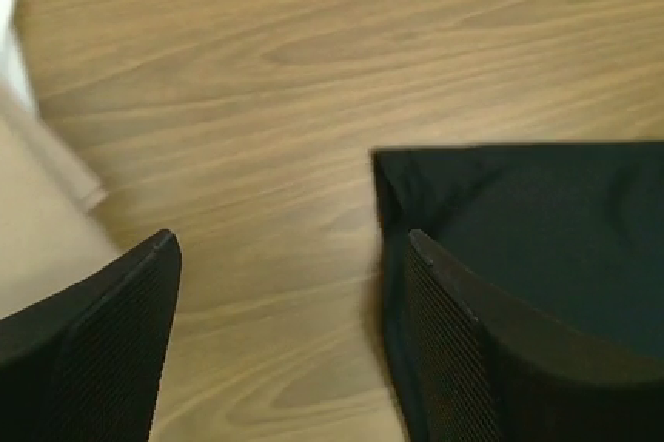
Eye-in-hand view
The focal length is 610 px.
How much farther forward along the gripper's axis is the black cloth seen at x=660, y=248 than the fingertips? Round it.

4 inches

How far does the black cloth sit to either side of the jaws?
a) right by 8 inches
b) left by 8 inches

a

